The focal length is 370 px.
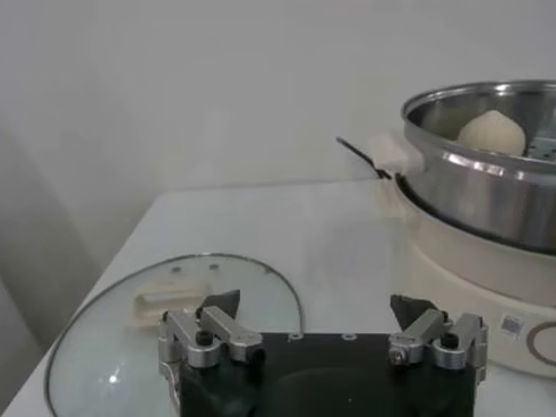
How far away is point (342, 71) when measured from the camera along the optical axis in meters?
0.65

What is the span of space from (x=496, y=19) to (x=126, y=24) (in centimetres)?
61.0

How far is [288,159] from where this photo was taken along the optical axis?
0.73 metres

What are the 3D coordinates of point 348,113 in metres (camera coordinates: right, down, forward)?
(0.130, -0.174, 0.682)

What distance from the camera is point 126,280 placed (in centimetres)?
52.3

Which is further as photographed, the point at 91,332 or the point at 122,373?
the point at 91,332

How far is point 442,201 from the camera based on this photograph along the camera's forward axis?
1.002ft

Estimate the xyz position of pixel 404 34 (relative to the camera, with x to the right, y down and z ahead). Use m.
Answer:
(0.212, -0.289, 0.609)

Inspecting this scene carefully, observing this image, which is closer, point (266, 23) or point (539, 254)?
point (539, 254)

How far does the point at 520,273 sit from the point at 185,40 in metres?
0.60

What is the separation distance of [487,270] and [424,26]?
1.540ft

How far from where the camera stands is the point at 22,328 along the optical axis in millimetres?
770

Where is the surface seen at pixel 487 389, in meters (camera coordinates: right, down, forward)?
(0.194, 0.167, 0.333)

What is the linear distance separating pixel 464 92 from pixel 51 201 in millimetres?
794

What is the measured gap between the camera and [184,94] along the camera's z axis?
681 millimetres

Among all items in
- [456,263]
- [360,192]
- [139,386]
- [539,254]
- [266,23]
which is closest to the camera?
[539,254]

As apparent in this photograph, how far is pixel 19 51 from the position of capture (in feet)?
2.15

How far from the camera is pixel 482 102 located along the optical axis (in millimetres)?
450

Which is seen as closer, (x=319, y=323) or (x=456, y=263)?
(x=456, y=263)

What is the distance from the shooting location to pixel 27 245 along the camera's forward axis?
0.86m

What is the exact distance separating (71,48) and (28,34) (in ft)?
0.23

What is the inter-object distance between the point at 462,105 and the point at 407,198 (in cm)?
18.9

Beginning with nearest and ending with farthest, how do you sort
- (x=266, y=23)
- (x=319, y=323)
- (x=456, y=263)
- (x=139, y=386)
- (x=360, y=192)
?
(x=456, y=263) → (x=139, y=386) → (x=319, y=323) → (x=266, y=23) → (x=360, y=192)
